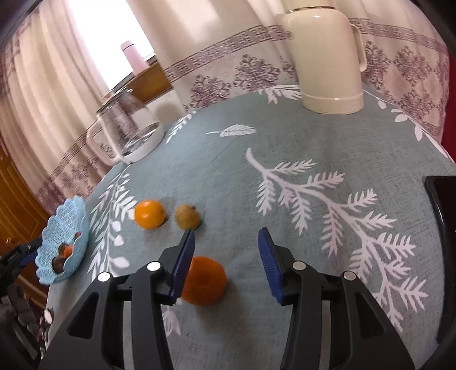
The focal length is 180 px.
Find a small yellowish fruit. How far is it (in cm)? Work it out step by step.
Pixel: (187, 217)
Edge pixels: (179, 206), (195, 229)
Span in the image = sqrt((195 - 179)^2 + (229 - 206)^2) = 28 px
Real span: about 2.9 cm
Distance = focal length * real span / span in the image = 180 * 2.9 / 28 = 18.6 cm
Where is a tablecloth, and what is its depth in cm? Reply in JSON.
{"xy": [328, 137], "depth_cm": 19.3}
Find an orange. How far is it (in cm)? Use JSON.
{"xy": [150, 214], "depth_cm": 19.4}
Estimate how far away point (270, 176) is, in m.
0.187
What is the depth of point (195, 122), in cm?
41.4
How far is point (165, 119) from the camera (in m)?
0.614
